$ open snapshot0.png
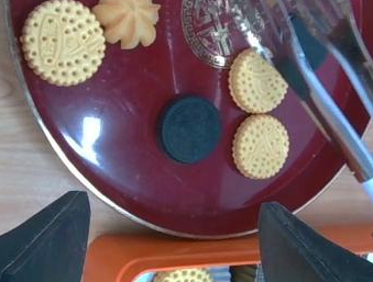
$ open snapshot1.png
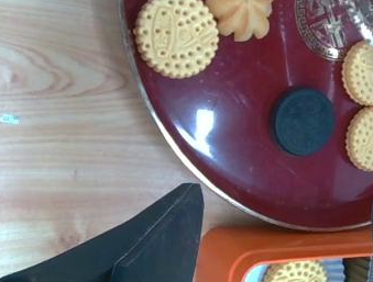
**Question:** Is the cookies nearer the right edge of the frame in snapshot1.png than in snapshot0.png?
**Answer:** yes

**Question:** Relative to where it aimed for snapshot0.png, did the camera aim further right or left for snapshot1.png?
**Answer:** left

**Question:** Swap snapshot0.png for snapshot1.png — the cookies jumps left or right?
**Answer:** right

